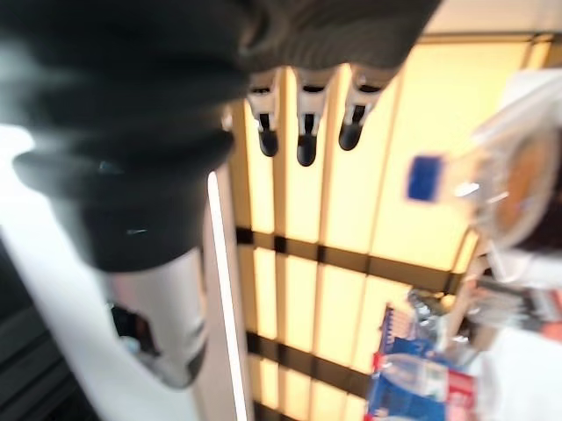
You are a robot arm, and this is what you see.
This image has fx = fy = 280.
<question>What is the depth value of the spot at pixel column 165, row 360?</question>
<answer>9.0 cm.</answer>
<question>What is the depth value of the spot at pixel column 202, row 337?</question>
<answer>9.7 cm.</answer>
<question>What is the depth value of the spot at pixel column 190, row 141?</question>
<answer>6.0 cm.</answer>
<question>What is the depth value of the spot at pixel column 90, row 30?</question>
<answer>4.2 cm.</answer>
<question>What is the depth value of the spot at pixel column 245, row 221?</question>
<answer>116.0 cm.</answer>
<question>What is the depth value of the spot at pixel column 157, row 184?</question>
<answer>6.1 cm.</answer>
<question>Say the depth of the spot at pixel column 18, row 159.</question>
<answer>5.7 cm.</answer>
